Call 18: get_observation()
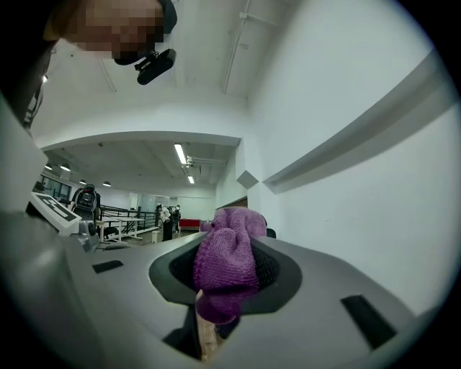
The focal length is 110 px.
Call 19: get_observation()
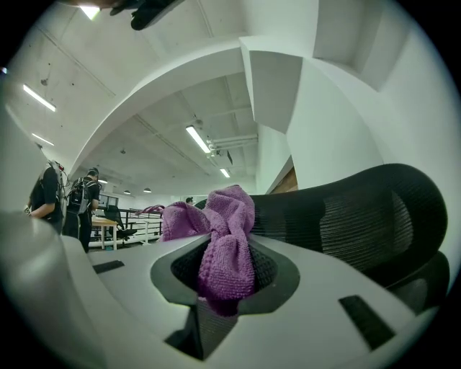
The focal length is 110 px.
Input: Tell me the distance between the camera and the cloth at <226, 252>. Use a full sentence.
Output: From the lens, the cloth at <226, 252> is about 8 cm away.
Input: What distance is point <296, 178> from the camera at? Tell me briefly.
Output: The camera is separated from point <296, 178> by 48 cm.
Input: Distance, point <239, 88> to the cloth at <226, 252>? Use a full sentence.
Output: The segment joining point <239, 88> and the cloth at <226, 252> has a length of 236 cm.
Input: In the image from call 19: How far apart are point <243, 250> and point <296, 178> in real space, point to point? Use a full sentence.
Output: Measured in 3D, the distance from point <243, 250> to point <296, 178> is 52 cm.
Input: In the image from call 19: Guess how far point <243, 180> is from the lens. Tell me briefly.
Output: From the lens, point <243, 180> is about 519 cm away.
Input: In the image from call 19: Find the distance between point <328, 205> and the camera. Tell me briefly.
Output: The camera's distance to point <328, 205> comes out to 12 cm.
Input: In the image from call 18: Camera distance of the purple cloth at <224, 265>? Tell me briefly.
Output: The depth of the purple cloth at <224, 265> is 7 cm.
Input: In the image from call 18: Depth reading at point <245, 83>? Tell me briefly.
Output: The picture puts point <245, 83> at a depth of 145 cm.
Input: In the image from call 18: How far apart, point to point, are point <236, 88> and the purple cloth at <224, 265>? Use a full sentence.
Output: The segment joining point <236, 88> and the purple cloth at <224, 265> has a length of 226 cm.
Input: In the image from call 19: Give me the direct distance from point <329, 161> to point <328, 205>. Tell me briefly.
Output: Straight-line distance, point <329, 161> to point <328, 205>: 20 cm.
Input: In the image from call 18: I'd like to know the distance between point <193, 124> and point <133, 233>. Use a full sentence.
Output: Measured in 3D, the distance from point <193, 124> to point <133, 233> is 433 cm.
